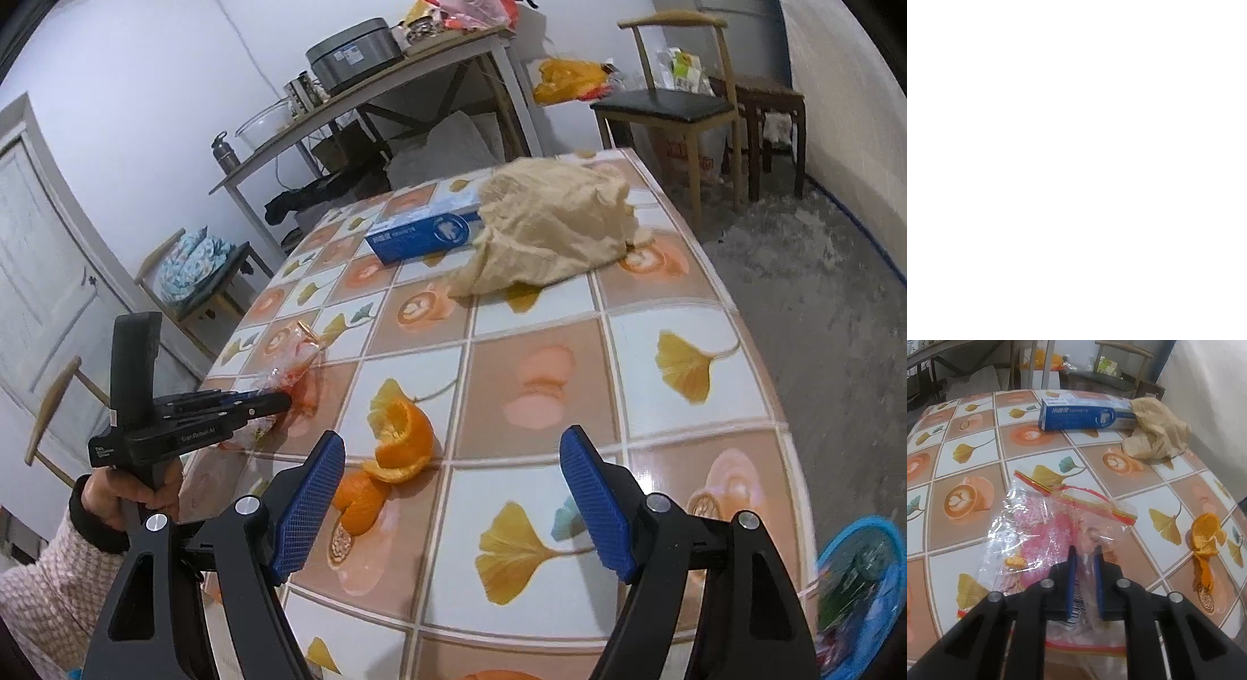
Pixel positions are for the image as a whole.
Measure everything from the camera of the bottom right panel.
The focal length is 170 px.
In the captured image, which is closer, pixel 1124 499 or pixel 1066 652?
pixel 1066 652

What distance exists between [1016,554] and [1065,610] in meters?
0.079

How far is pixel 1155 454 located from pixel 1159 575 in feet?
0.584

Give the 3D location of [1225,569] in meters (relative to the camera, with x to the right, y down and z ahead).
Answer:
(0.181, 0.074, 0.145)

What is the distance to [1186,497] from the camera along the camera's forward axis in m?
0.204

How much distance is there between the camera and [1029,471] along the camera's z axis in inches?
7.40

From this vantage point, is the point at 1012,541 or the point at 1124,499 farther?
the point at 1124,499

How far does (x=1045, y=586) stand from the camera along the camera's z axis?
0.076 meters

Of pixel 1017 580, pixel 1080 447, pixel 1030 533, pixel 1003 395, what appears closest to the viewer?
pixel 1017 580

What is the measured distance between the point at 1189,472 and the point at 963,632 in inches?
12.92

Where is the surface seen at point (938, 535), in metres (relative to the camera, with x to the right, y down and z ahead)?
(-0.133, 0.024, 0.125)

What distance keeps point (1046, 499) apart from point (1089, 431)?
0.541ft

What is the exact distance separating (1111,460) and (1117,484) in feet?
0.147

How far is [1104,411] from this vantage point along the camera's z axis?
24.4 cm

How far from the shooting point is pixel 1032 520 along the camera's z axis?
5.82 inches

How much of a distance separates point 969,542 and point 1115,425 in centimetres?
28.2

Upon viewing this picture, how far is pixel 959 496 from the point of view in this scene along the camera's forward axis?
15.5 centimetres

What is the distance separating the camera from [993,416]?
0.872 ft

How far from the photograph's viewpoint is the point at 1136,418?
0.273 meters

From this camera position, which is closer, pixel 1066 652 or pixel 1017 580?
pixel 1066 652

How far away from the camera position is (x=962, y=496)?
0.509ft

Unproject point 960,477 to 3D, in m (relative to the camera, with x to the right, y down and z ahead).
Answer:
(-0.138, -0.038, 0.170)

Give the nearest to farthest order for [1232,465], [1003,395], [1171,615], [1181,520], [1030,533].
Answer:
[1171,615] → [1030,533] → [1181,520] → [1003,395] → [1232,465]
